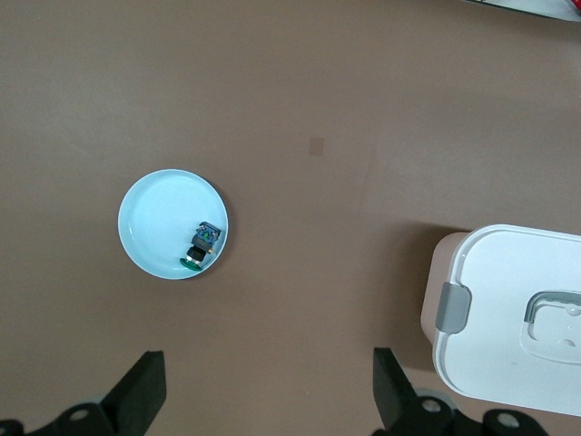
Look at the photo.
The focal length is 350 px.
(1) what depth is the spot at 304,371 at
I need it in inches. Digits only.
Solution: 24.5
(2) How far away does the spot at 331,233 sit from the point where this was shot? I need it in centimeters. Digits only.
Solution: 60.5
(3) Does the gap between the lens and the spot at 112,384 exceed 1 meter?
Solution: Nope
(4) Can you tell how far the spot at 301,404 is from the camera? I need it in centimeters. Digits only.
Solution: 62.7
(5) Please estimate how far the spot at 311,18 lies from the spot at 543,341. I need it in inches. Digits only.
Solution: 23.1
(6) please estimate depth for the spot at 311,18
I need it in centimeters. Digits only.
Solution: 57.9
